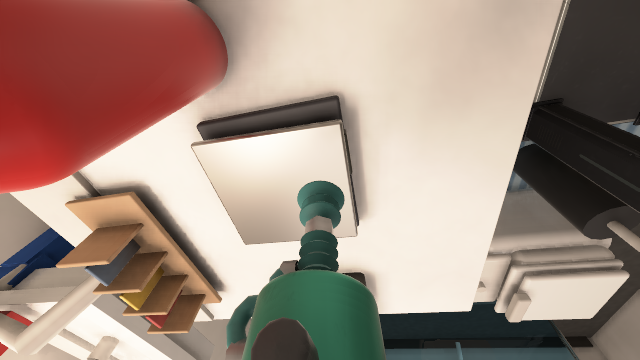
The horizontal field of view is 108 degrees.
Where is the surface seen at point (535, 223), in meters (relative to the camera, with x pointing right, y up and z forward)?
(0.961, -0.194, 1.052)

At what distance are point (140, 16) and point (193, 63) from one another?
0.111ft

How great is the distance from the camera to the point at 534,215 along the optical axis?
1087 millimetres

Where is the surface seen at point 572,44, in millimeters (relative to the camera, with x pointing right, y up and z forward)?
(732, 393, 684)

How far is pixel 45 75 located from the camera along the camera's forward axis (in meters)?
0.08

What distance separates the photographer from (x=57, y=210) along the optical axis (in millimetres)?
313

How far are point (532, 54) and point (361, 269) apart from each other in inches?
12.21

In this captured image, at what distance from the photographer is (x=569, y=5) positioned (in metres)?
0.64

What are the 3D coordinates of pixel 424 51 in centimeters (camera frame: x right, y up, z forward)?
(8.3, 10.3, 18.8)

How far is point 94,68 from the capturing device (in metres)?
0.09

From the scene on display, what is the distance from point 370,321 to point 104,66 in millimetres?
134

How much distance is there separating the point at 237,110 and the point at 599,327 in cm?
336.1

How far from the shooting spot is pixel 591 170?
24.08 inches

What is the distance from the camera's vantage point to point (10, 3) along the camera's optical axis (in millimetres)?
76

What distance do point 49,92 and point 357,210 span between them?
261 millimetres

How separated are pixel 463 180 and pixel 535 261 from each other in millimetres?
1062

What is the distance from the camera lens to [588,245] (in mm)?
961

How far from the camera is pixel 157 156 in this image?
0.26 meters

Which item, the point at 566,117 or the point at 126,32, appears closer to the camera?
the point at 126,32

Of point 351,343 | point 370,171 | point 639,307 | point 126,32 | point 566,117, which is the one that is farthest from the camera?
point 639,307

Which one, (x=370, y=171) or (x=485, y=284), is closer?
(x=370, y=171)

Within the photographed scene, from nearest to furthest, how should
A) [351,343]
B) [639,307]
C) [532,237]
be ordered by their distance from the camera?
[351,343]
[532,237]
[639,307]

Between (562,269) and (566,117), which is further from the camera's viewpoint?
(562,269)
